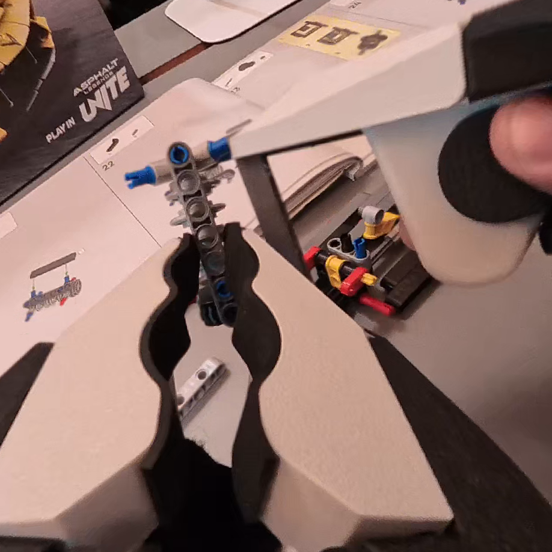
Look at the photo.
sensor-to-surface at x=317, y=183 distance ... 28 cm
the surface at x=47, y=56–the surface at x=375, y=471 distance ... 42 cm
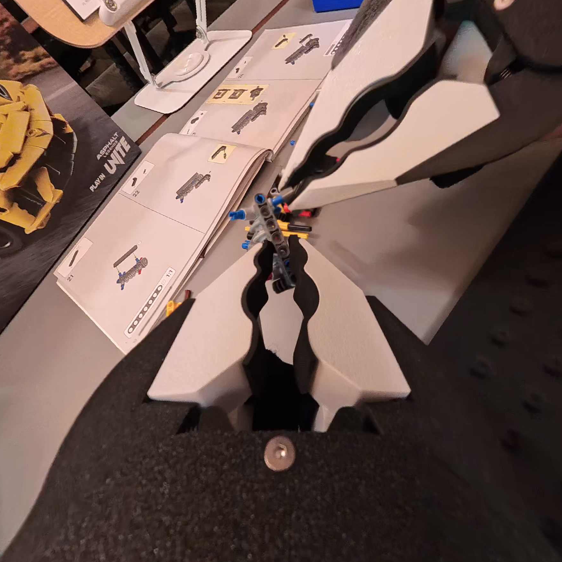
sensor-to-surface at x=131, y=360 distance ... 7 cm
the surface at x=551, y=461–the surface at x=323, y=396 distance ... 13 cm
